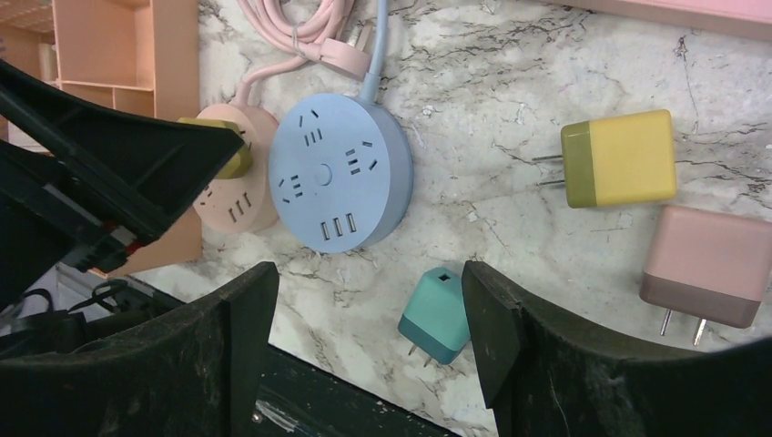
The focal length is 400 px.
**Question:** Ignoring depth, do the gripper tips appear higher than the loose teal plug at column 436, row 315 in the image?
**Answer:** yes

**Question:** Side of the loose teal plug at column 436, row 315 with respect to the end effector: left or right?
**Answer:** right

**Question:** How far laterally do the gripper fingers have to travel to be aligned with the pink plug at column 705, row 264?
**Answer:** right: 14.1 centimetres

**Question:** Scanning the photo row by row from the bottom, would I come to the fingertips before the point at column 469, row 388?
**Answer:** no

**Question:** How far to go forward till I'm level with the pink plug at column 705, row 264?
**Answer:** 0.9 centimetres

